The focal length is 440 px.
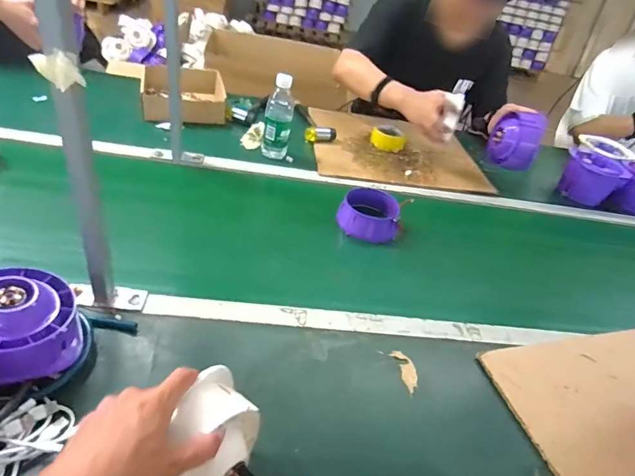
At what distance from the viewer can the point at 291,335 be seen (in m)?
0.623

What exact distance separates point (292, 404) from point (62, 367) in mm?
273

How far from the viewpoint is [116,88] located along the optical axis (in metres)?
1.236

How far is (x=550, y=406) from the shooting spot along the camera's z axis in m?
0.598

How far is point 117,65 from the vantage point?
91.00 inches

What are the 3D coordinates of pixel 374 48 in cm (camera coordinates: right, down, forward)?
(15.6, -52.2, 122.6)

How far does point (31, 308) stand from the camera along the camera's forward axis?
1.589 ft

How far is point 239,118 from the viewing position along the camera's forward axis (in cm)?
113.3

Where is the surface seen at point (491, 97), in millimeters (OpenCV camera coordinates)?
(523, -421, 1333)

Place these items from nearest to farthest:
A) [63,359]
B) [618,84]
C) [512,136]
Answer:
[63,359] < [512,136] < [618,84]

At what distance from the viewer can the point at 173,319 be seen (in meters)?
0.604

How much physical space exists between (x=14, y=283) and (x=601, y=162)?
125.0 cm

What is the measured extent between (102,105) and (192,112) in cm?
36.5

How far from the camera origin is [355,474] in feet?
1.593

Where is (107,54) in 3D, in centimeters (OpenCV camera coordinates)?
(-107.7, -93.8, 225.8)

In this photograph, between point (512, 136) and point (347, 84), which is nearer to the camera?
point (512, 136)

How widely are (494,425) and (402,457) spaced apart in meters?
0.141

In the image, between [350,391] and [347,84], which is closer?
[350,391]

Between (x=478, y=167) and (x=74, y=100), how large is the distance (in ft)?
3.163

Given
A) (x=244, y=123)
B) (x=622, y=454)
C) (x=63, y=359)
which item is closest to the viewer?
(x=63, y=359)

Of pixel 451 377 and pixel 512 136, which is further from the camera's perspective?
pixel 512 136

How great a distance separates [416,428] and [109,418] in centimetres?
37.9

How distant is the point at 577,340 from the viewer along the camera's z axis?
2.336 feet
